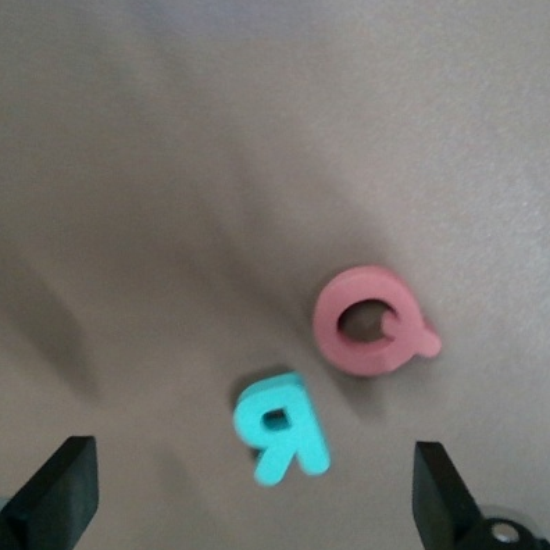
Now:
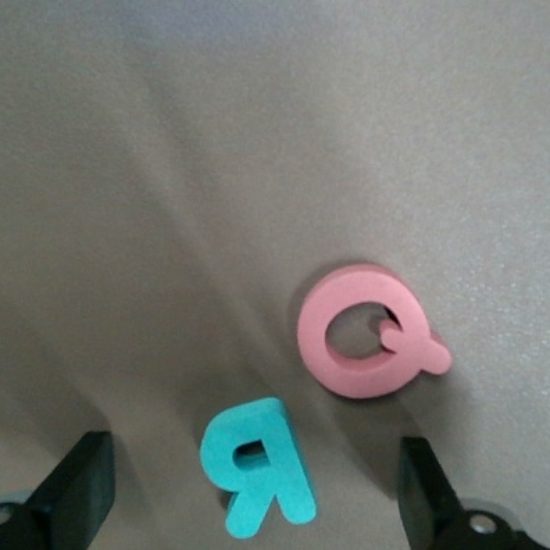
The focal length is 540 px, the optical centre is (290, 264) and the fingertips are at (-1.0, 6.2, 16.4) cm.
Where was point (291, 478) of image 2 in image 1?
[309, 438]
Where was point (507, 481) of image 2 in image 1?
[487, 443]
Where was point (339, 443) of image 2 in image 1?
[349, 407]
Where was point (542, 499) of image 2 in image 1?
[517, 457]
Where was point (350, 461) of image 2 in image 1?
[359, 422]
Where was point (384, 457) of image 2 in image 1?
[387, 420]
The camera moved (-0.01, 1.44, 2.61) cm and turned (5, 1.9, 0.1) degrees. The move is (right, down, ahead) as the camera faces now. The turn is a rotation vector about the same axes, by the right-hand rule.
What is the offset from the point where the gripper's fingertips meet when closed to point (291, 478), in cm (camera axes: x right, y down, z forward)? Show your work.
In image 1: (309, 438)
Lens distortion: small, but there's too little parallax to triangulate reliably
Depth ~ 14.2 cm
Right of the camera = (x - centre x) * depth / focal length = (291 - 290) * 14.2 / 540 = 0.0 cm
Down from the camera = (y - centre y) * depth / focal length = (478 - 264) * 14.2 / 540 = 5.6 cm
From the fingertips = (right, down, depth) - fingertips = (0.0, 5.6, 14.2) - (-1.0, 6.2, 16.4) = (1.0, -0.6, -2.2) cm
Between the fingers? yes
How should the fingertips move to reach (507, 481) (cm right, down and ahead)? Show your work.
In image 1: (487, 443)
Lens distortion: small
With the camera's turn undone = (487, 443) rotated by (-5, -1.9, -0.1) degrees = (473, 494)
Disparity in x = 473 - 507 = -34 px
Pixels from centre = 473 - 290 = 183 px
Depth = (focal length * move right - pixels from centre * move ahead) / disparity = (540 * (-0.01) - 183 * 2.61) / (-34) = (-5.4 - 477.63) / (-34) = -483.03 / (-34) = 14.2 cm
Right of the camera = (x - centre x) * depth / focal length = (507 - 290) * 14.2 / 540 = 5.7 cm
Down from the camera = (y - centre y) * depth / focal length = (481 - 264) * 14.2 / 540 = 5.7 cm
From the fingertips = (right, down, depth) - fingertips = (5.7, 5.7, 14.2) - (-1.0, 6.2, 16.4) = (6.7, -0.5, -2.2) cm
Between the fingers? no
